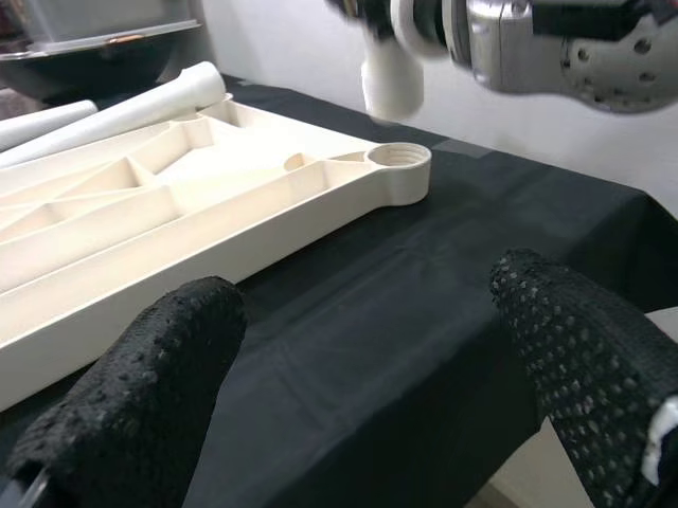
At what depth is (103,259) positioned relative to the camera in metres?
0.264

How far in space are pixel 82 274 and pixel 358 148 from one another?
0.771 feet

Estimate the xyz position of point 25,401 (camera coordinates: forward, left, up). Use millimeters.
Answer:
(219, 156, -73)

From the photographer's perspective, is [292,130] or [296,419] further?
[292,130]

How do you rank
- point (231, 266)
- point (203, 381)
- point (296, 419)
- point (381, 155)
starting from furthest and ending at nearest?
point (381, 155) > point (231, 266) > point (296, 419) > point (203, 381)

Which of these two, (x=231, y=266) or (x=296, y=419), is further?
(x=231, y=266)

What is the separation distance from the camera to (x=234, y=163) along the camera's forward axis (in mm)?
432

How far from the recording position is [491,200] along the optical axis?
35.1 centimetres

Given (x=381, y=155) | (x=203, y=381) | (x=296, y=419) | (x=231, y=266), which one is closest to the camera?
(x=203, y=381)

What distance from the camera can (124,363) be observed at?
2.52 inches

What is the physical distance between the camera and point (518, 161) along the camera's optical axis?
1.364ft

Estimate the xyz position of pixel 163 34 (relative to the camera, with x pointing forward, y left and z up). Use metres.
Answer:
(0.743, 0.299, 0.382)

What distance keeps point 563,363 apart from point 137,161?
419 millimetres

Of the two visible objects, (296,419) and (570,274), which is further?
(296,419)

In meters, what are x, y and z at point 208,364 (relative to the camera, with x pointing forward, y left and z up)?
(0.081, 0.024, -0.020)

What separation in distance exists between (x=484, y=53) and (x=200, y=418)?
0.667 ft

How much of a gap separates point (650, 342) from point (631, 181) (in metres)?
0.380

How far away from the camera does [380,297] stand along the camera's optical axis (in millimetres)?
258

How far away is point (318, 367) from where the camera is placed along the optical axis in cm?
22.1

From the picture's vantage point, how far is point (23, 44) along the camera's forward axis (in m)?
0.707

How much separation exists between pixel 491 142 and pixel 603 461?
1.424ft

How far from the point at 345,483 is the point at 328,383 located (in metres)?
0.044

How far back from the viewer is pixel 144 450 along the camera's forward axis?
6.1 centimetres
